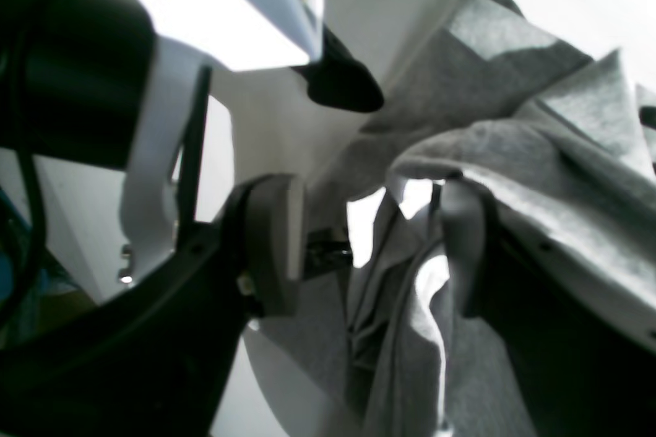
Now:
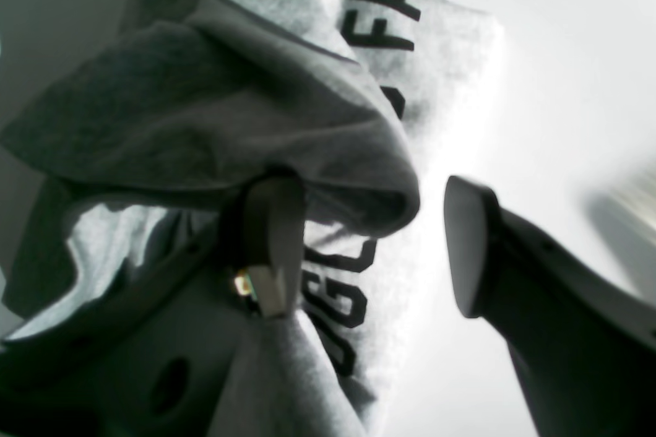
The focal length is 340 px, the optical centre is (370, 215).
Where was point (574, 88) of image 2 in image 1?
out of view
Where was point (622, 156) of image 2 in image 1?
out of view
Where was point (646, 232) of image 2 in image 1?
out of view
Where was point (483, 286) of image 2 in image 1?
on the gripper
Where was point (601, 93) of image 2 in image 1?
out of view
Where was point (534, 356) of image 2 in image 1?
on the gripper
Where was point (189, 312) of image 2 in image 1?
on the gripper
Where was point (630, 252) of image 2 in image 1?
out of view
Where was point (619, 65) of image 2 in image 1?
out of view
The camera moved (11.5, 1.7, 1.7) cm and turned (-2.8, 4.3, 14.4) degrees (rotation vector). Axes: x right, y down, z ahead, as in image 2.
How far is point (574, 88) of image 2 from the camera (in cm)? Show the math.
In image 1: out of view, so can't triangulate
Estimated depth ≈ 17.6 cm
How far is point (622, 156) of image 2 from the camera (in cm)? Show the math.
In image 1: out of view, so can't triangulate
Estimated depth ≈ 17.5 cm
